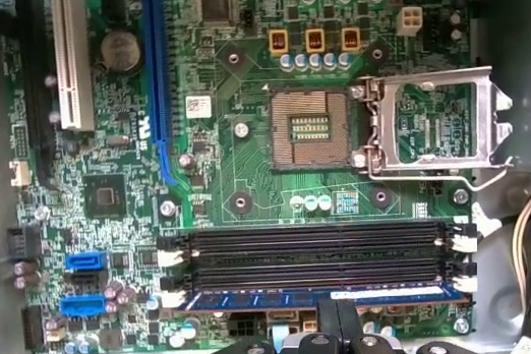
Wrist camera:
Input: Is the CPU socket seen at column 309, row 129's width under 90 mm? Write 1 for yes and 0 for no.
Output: 1
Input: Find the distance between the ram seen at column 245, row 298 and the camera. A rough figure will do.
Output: ~201 mm
